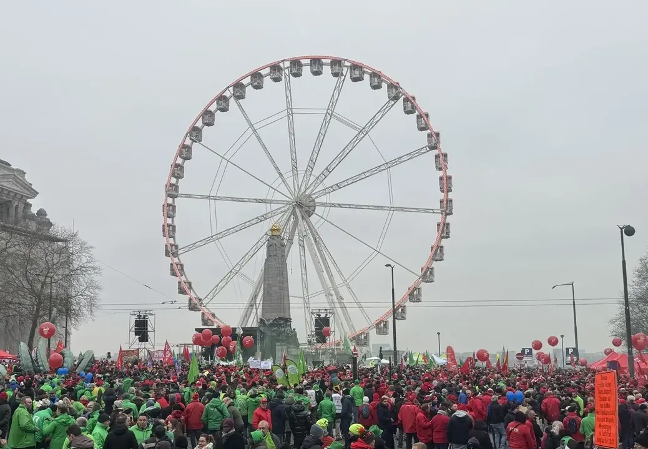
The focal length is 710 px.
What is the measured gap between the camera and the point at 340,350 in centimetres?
4658

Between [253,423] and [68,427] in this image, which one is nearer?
[68,427]

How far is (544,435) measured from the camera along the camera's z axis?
47.7 feet

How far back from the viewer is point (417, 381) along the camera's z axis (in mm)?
22992

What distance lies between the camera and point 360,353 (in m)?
46.5

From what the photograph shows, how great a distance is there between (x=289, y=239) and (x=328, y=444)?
111 ft

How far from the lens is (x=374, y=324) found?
146 ft

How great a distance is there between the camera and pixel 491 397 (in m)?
16.8

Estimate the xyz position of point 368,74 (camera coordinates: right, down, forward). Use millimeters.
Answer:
(2866, -9614, 45541)

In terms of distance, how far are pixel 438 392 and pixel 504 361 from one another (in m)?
18.3

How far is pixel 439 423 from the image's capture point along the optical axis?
14291 millimetres

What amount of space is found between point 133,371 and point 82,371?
6.54 ft

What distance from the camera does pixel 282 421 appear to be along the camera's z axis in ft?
49.0

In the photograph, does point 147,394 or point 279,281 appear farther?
point 279,281

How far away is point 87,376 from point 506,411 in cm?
1440

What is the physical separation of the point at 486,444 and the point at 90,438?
638 centimetres

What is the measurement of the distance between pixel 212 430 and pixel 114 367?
20.5 m

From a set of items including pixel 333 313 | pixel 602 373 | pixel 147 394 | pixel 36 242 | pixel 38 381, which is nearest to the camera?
pixel 602 373

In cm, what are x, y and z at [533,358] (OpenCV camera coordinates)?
(1308, 838, 4398)

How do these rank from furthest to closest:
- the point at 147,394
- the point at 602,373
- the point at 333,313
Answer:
the point at 333,313, the point at 147,394, the point at 602,373

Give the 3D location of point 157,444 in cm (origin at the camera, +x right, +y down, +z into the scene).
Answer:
(-196, 258, 826)

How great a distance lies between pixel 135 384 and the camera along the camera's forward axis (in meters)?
20.7

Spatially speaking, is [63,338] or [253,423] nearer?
[253,423]
